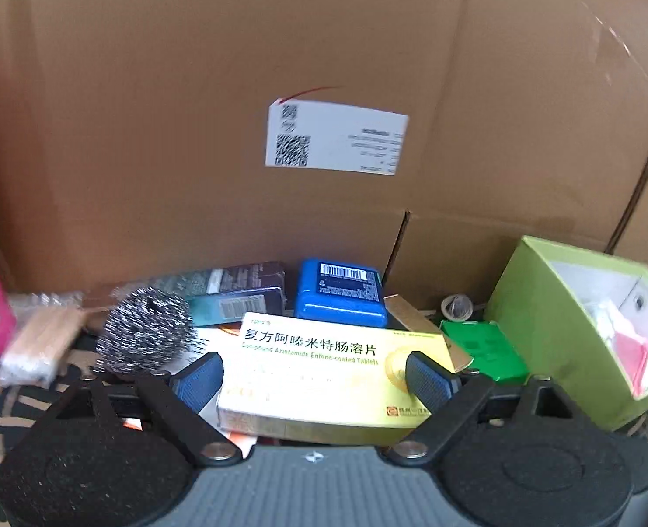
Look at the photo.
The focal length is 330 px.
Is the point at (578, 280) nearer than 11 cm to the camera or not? no
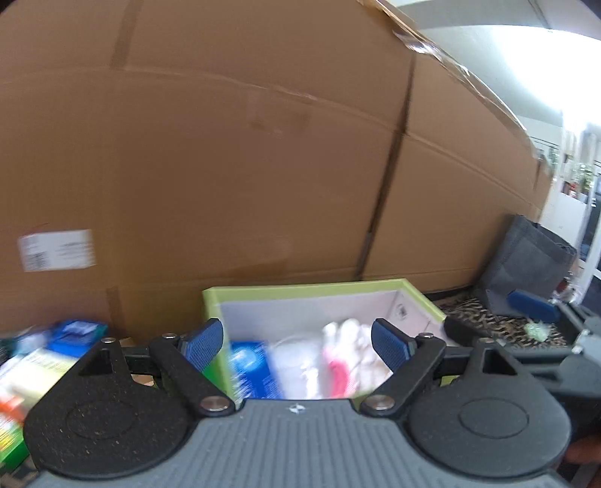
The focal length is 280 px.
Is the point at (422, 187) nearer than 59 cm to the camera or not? yes
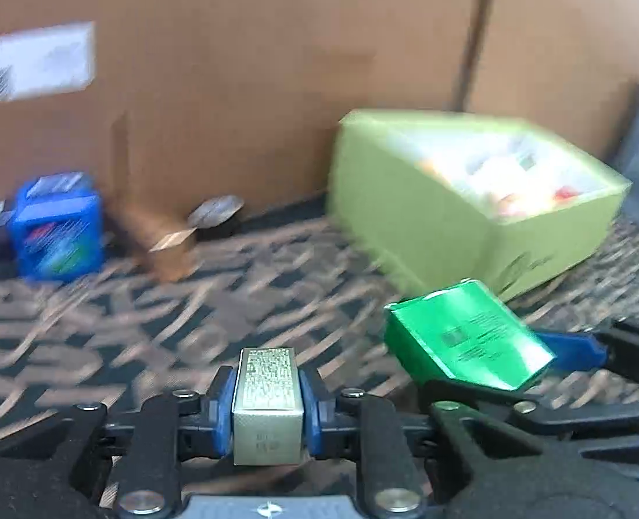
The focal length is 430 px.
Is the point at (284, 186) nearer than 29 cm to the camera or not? no
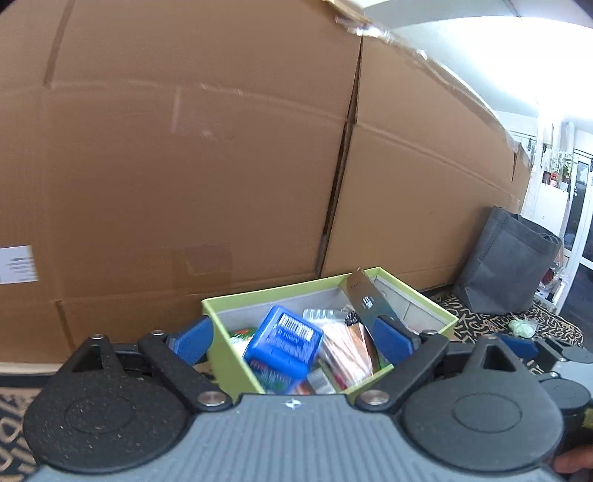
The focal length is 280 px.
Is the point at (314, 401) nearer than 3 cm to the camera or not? no
